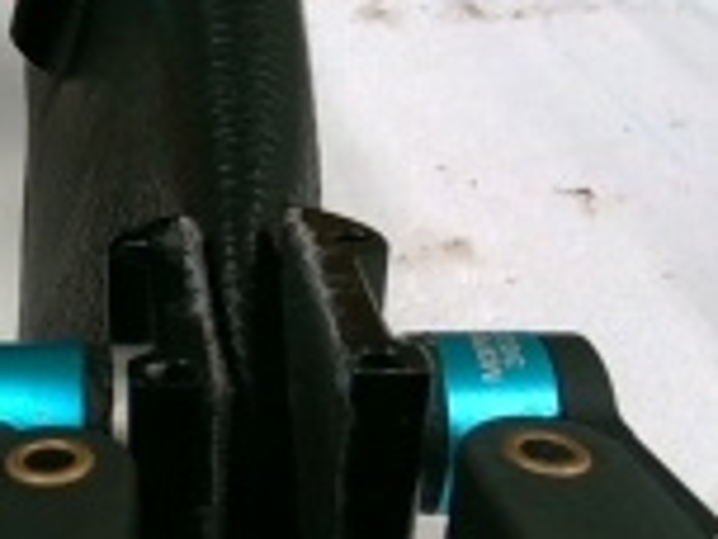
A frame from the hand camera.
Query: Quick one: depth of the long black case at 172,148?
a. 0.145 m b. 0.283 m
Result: a.
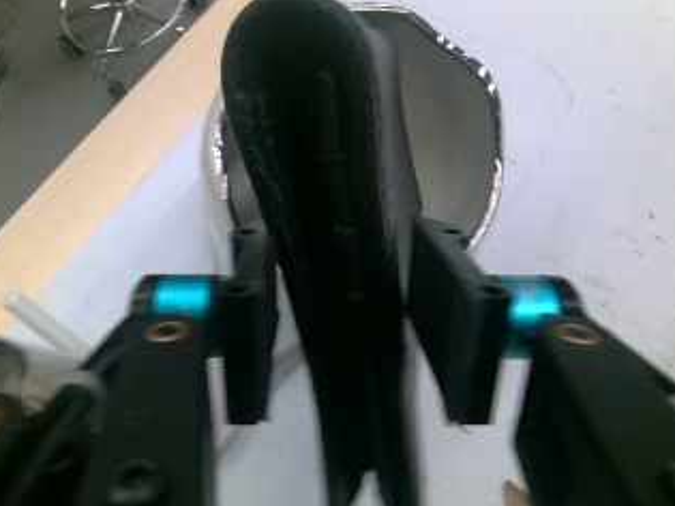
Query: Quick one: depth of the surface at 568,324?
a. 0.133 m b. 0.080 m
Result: b.
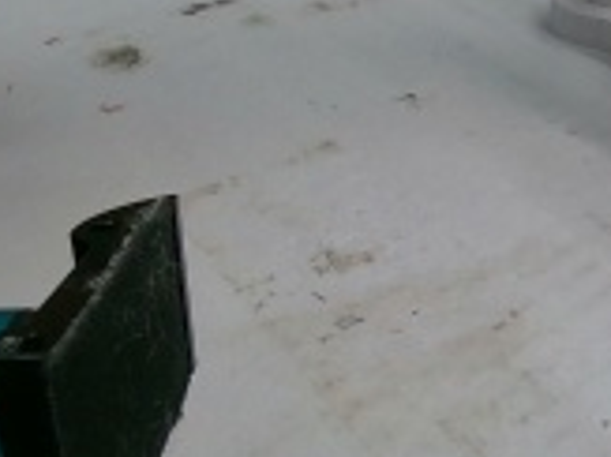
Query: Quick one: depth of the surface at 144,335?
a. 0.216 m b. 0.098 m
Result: b.
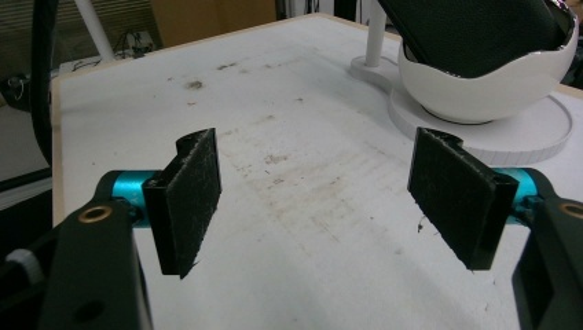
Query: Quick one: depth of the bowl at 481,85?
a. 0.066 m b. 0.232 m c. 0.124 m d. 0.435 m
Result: b.
